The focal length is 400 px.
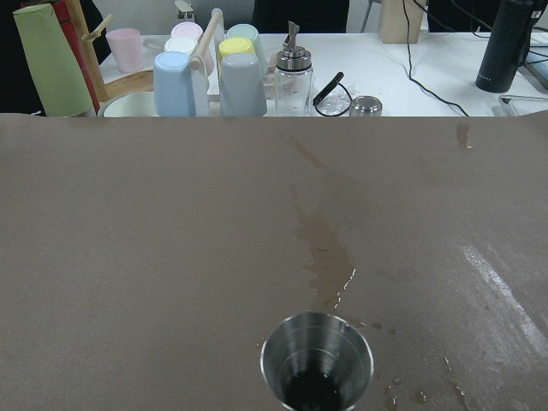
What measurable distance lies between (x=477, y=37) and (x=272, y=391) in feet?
4.030

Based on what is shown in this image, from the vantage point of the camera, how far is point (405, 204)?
1.376 ft

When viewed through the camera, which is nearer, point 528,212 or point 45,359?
point 45,359

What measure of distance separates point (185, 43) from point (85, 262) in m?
0.408

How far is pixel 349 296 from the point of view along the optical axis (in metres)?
0.332

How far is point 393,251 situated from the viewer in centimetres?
37.0

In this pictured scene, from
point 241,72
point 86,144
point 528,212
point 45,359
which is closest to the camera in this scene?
point 45,359

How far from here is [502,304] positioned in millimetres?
324

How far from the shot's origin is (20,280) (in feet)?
1.141

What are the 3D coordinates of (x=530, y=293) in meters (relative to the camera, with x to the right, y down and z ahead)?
(0.214, 0.072, 0.332)

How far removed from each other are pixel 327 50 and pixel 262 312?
89.0 centimetres

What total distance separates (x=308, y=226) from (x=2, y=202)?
13.03 inches

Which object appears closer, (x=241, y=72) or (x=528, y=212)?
(x=528, y=212)

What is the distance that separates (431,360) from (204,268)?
198mm

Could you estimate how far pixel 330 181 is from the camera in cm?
45.0

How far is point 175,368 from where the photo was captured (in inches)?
11.29

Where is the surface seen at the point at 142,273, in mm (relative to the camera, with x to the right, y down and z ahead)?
(-117, 58, 354)

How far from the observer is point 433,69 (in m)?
0.941

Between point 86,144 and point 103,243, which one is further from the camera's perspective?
point 86,144

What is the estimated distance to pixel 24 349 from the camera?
0.978 ft

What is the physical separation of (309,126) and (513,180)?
0.254m

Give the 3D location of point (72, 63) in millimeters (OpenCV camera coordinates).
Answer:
(-299, -213, 587)

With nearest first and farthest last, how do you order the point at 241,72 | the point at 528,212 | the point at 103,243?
the point at 103,243 < the point at 528,212 < the point at 241,72
